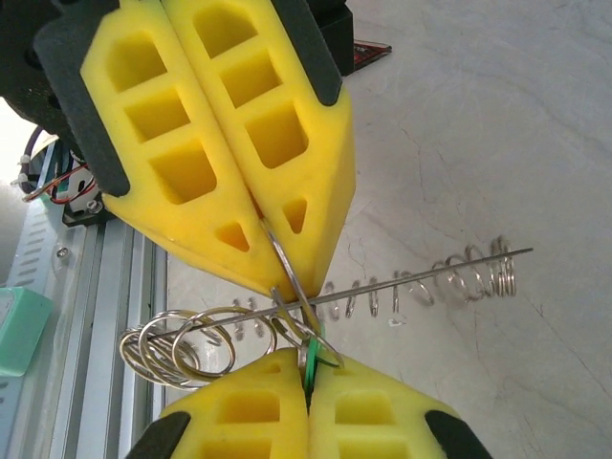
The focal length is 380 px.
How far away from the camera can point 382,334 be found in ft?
0.82

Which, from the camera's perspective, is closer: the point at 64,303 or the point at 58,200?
the point at 64,303

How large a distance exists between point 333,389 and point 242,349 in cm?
20.3

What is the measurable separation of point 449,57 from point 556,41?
0.10 m

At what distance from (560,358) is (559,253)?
0.241 ft

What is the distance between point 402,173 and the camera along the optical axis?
1.051ft

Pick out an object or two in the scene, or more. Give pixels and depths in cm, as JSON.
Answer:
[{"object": "green key", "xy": [313, 357], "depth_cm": 8.2}]

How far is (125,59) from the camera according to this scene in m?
0.07

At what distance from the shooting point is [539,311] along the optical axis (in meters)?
0.24

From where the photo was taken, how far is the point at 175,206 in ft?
0.23

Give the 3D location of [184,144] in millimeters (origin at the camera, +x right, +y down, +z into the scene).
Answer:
(-22, -16, 71)

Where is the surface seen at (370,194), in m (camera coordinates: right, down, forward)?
(0.058, -0.030, 0.315)

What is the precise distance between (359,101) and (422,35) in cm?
12.5

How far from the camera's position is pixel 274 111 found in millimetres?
72

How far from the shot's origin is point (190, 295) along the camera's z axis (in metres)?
0.29

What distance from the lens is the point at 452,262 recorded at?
0.27 m

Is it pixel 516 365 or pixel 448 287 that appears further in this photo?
pixel 448 287

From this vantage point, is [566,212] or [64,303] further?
[64,303]
